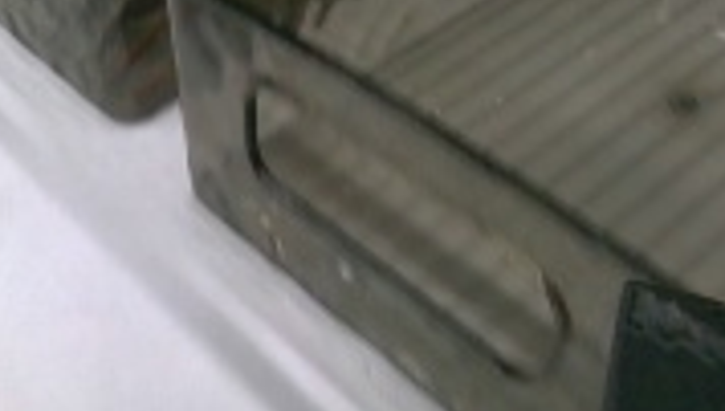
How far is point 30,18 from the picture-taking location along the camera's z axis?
0.274m

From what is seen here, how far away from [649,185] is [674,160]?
13mm

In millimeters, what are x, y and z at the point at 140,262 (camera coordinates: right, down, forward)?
(-60, 15, 233)

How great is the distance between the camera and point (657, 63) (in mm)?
297

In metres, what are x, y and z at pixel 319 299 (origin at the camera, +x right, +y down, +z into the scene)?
(-0.011, 0.024, 0.223)

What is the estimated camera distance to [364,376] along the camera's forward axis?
0.696 feet

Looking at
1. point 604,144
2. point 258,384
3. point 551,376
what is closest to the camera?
point 551,376

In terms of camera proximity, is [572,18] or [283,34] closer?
[283,34]

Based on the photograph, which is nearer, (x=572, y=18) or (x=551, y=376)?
(x=551, y=376)

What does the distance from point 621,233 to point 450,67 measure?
0.078 m

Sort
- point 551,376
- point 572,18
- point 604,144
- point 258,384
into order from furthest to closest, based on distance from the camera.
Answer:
point 572,18 → point 604,144 → point 258,384 → point 551,376

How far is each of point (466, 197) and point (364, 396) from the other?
68 millimetres

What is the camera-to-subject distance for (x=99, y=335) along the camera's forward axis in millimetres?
215

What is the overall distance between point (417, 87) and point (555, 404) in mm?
134

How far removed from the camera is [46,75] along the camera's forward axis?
0.285 meters

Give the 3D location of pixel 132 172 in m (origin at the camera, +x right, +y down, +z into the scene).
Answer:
(-0.068, -0.010, 0.256)

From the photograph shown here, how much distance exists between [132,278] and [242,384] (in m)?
0.045

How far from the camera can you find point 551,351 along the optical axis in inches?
6.54

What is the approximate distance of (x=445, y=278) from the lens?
9.13 inches

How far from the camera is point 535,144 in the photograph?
0.883 ft

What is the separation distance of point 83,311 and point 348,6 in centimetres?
11.7

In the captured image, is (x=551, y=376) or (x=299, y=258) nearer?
(x=551, y=376)

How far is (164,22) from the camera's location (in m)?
0.255
